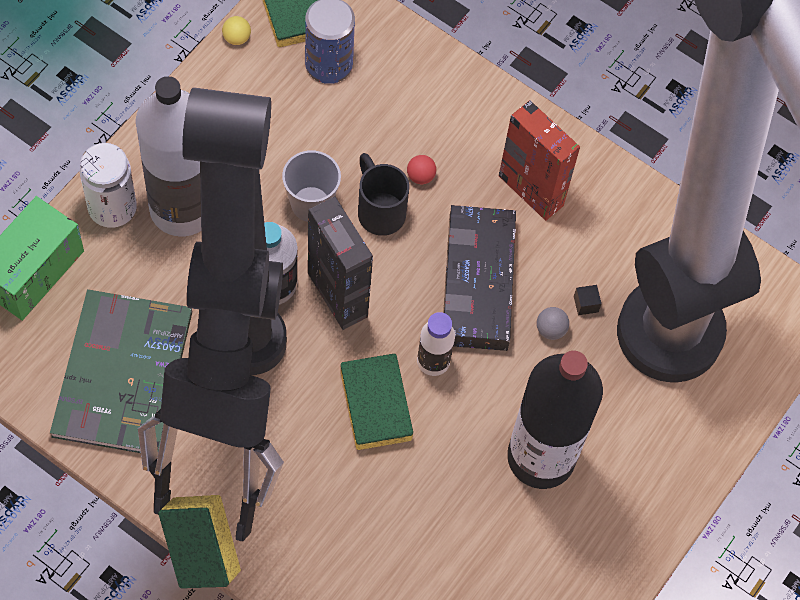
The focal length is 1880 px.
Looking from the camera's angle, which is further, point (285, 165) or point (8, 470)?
point (8, 470)

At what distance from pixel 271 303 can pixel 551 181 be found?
16.87 inches

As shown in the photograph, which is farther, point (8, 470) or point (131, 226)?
point (8, 470)

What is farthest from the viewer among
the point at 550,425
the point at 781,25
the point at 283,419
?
the point at 283,419

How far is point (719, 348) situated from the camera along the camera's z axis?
2.431 m

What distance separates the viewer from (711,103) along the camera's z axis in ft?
6.482

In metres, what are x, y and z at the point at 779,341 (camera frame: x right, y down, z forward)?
(0.499, 0.055, 2.476)

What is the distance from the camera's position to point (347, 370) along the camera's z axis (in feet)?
7.877

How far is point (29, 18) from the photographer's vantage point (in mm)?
3634

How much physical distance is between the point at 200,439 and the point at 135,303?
201 millimetres

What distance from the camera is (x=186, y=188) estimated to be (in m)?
2.377

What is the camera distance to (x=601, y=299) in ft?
8.165

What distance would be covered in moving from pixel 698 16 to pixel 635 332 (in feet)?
4.728

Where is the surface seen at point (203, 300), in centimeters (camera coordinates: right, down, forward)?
(-20.2, 0.1, 193.4)

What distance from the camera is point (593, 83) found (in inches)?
143.17

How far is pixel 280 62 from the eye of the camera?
2614mm
